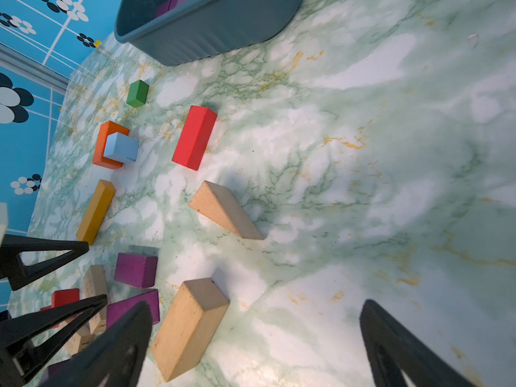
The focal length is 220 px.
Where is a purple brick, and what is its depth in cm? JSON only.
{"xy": [135, 268], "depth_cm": 22.4}
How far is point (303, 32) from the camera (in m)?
0.188
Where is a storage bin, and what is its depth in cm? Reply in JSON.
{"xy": [204, 28], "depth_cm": 20.1}
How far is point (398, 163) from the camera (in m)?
0.129
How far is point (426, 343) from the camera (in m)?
0.106
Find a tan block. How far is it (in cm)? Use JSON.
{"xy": [200, 305], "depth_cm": 15.0}
